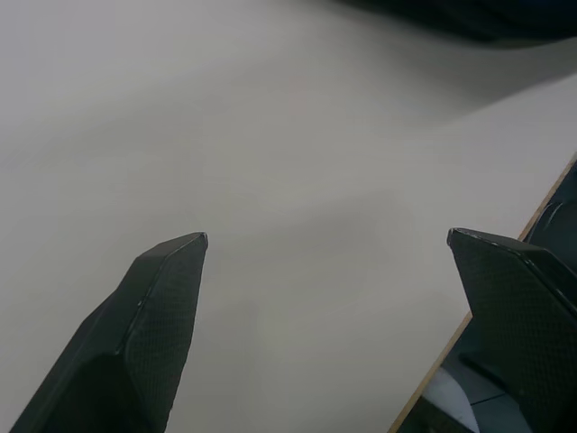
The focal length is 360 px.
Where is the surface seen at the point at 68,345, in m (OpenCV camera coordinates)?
(-0.037, 0.022, 0.059)

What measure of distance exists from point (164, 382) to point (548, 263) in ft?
0.26

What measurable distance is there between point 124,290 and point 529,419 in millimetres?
81

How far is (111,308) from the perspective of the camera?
0.206 ft

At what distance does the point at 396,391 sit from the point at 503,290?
7.4 centimetres

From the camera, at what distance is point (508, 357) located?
0.07 meters

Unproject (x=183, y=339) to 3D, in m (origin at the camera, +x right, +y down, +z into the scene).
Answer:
(-0.024, 0.028, 0.082)

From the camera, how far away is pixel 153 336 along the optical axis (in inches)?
2.59

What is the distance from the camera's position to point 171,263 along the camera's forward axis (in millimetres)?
75

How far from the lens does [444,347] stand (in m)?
0.13

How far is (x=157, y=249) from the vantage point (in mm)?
83

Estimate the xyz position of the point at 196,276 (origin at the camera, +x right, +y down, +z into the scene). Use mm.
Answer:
(-24, 15, 94)

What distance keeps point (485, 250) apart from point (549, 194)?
0.10 metres

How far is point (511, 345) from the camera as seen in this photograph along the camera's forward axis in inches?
2.93

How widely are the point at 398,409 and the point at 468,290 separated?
0.211ft

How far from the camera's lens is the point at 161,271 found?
0.232ft

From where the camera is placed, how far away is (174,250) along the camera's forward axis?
0.08m
